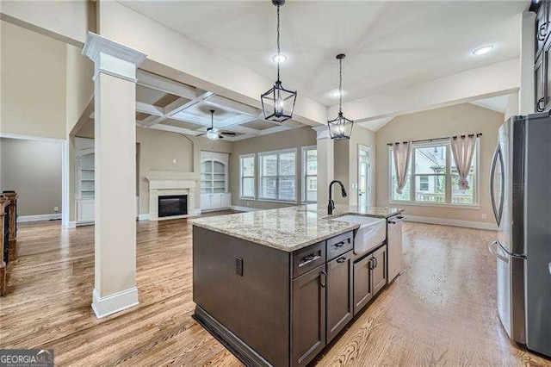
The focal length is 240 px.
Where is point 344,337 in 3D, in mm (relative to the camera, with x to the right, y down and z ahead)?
(557, 1235, 1930)

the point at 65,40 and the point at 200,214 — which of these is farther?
the point at 200,214

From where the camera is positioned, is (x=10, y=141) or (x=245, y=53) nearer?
(x=245, y=53)

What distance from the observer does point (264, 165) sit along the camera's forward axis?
905cm

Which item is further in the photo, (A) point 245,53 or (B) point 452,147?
(B) point 452,147

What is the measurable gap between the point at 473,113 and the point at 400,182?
2433 millimetres

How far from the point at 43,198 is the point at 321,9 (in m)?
9.32

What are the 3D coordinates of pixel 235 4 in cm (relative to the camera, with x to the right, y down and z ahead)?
(-40, -177, 238)

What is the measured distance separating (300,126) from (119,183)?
19.7 feet

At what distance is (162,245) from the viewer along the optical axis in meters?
4.63

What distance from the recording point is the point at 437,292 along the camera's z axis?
2.72 metres

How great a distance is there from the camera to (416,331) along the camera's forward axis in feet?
6.64

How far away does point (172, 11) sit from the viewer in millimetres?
2467

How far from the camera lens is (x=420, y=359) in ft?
5.58

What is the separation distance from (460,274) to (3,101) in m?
9.73

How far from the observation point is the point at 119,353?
1.75 metres

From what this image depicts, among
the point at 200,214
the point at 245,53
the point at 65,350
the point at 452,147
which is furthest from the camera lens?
the point at 200,214

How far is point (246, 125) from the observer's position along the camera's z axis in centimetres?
761

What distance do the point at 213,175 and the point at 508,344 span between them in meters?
9.30

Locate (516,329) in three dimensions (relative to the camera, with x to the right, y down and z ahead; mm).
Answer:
(1831, 1111, 1828)

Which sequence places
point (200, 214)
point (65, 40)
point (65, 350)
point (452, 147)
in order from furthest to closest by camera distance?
1. point (200, 214)
2. point (452, 147)
3. point (65, 40)
4. point (65, 350)

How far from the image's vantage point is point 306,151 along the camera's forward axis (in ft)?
25.4

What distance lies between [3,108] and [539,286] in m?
9.52
